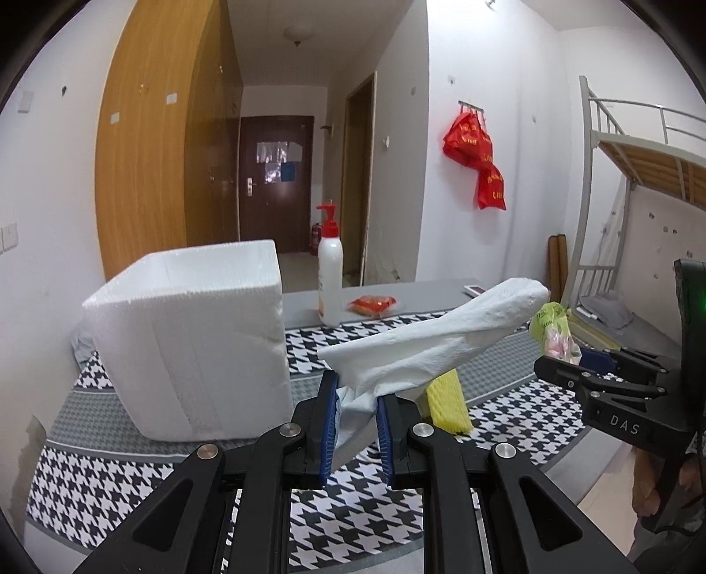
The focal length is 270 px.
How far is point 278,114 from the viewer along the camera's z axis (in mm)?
2974

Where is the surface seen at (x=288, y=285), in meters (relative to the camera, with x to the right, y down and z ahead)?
(-0.679, -0.226, 2.719)

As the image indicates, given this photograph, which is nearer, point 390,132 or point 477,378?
point 477,378

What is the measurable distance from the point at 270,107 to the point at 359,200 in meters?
2.050

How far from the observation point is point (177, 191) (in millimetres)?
1062

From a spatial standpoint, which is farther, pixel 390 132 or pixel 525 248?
pixel 525 248

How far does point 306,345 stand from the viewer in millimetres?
407

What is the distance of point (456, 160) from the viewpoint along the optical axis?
4.259 ft

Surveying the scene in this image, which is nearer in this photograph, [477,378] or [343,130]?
[477,378]

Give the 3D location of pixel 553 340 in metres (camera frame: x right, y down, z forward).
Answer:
(0.155, 0.026, 0.171)

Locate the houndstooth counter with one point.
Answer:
(133, 481)

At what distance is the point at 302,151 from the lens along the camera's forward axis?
3319 mm

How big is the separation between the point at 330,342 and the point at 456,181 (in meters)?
1.402

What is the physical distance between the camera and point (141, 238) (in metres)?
1.081

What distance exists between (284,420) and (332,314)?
0.234 meters

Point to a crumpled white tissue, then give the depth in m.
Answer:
[435, 342], 0.101 m

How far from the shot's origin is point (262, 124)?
9.759ft

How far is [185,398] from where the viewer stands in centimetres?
19.5

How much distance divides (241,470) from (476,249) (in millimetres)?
1818
